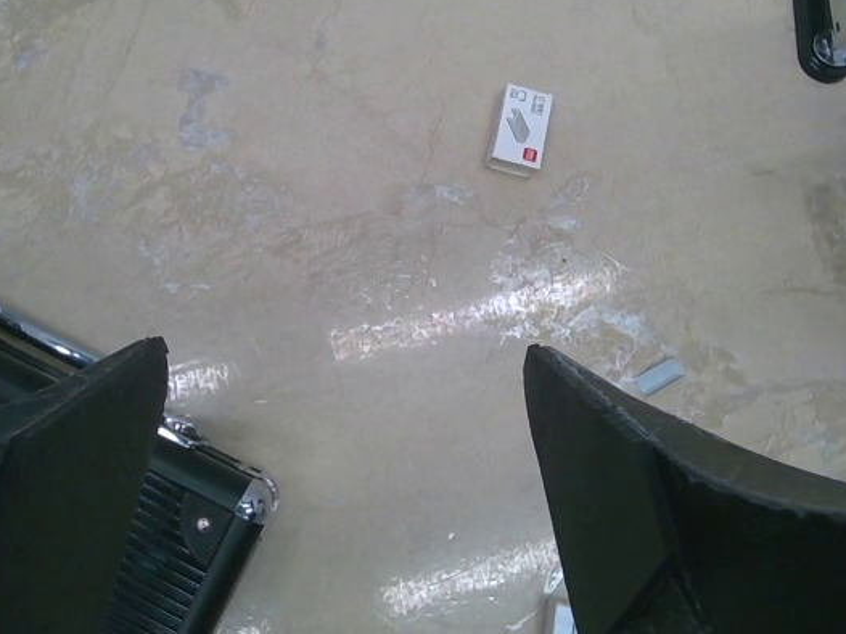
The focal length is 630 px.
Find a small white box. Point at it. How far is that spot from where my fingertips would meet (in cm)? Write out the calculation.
Where the fingertips would meet: at (345, 356), depth ≈ 14.8 cm
Small white box: at (521, 131), depth ≈ 38.6 cm
Ahead = object depth − fingertip depth = 38.6 − 14.8 = 23.8 cm
Right of the fingertips ≈ 9.5 cm
Down from the fingertips ≈ -9.9 cm
Total distance = √(ahead² + right² + down²) = √(23.8² + 9.5² + (-9.9)²) = 27.5 cm
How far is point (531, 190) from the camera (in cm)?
39.3
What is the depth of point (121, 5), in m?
0.409
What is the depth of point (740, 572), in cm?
6.2
